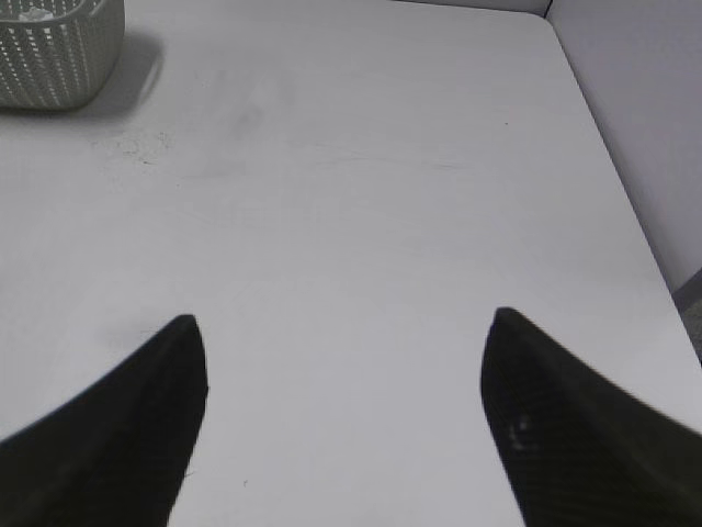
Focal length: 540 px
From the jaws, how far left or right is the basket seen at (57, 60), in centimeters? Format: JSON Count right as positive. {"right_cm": -21.2}
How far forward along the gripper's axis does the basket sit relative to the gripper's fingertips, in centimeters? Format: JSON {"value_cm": 33.4}
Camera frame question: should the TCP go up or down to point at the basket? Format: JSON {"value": "up"}
